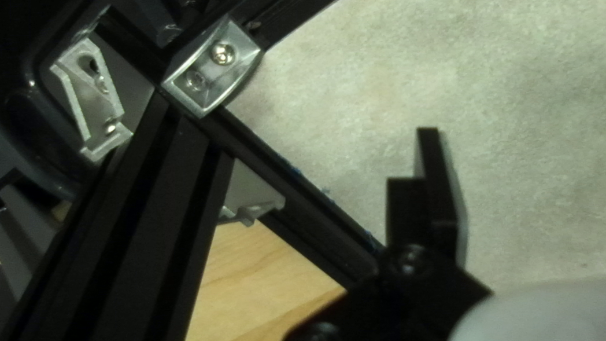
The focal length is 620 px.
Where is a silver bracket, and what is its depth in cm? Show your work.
Position in the image: (213, 65)
Edge pixels: (176, 99), (246, 34)
Apparent size = √((246 − 176)² + (99 − 34)²) = 96 px
Real size ≈ 3.5 cm
Depth = focal length × real size / apparent size = 620 × 3.5 / 96 = 22.6 cm
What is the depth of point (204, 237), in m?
0.201
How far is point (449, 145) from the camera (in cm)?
26.0
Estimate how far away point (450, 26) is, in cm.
22.6
